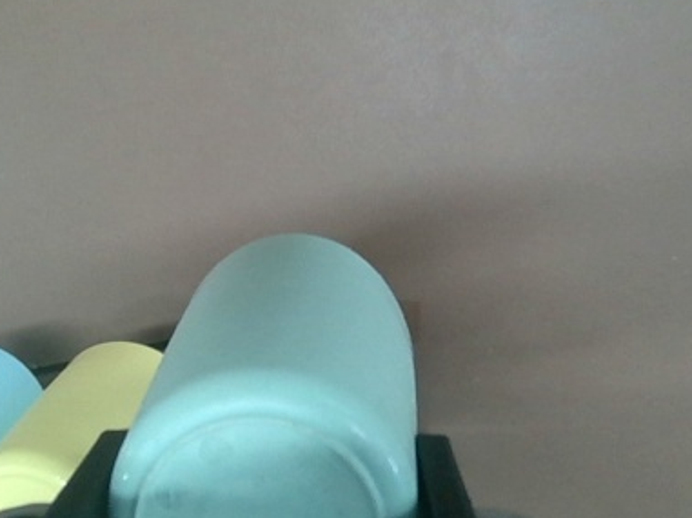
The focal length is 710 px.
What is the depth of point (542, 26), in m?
0.352
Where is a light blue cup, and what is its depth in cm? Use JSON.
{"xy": [262, 477], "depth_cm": 12.0}
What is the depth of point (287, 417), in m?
0.118
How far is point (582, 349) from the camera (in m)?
0.372
